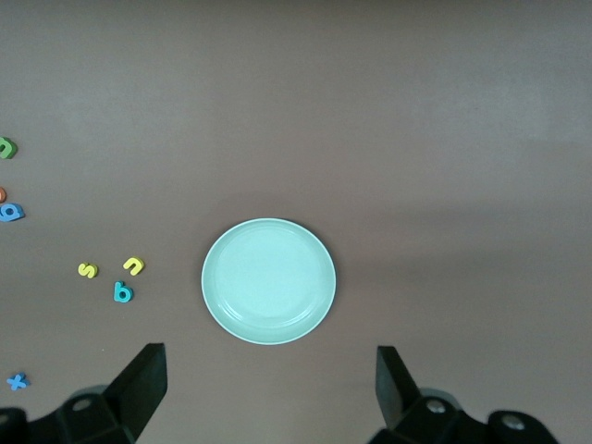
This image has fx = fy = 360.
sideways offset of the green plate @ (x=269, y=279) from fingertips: 3.0 cm left
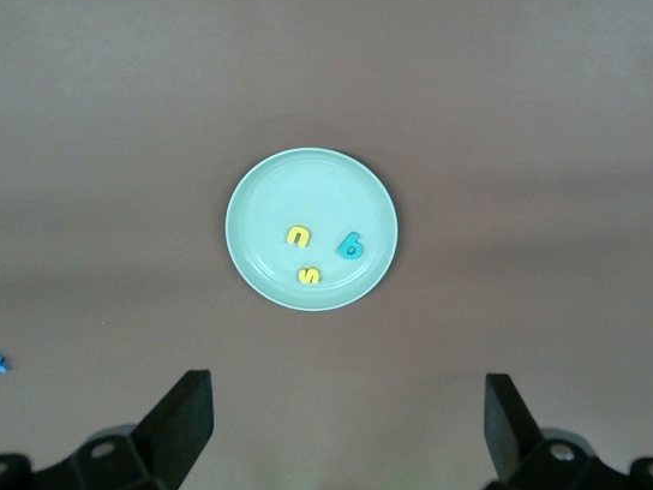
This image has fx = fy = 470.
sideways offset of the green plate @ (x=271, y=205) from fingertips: 11.7 cm left
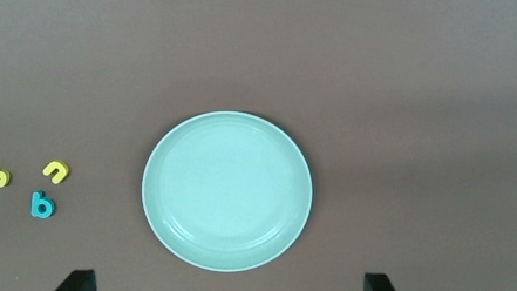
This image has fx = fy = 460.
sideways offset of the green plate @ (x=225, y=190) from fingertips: 3.2 cm left
